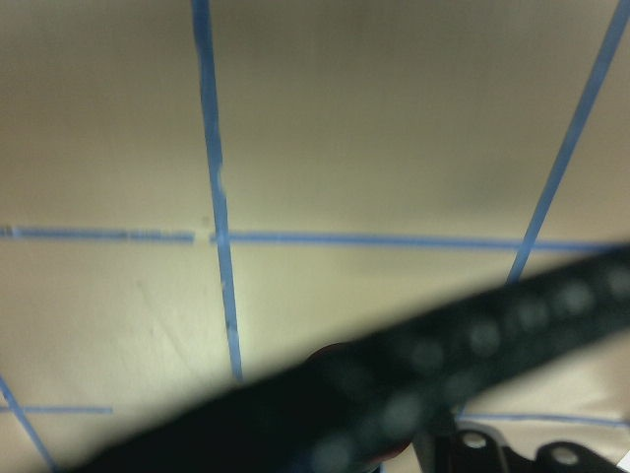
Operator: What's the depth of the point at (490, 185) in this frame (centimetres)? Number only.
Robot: 32.9
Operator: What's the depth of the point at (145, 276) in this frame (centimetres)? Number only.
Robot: 37.5
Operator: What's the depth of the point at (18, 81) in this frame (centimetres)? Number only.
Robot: 27.7
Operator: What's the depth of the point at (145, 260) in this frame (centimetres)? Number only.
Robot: 36.5
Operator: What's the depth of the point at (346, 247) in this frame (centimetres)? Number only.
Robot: 36.2
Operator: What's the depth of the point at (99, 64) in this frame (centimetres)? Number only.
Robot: 27.2
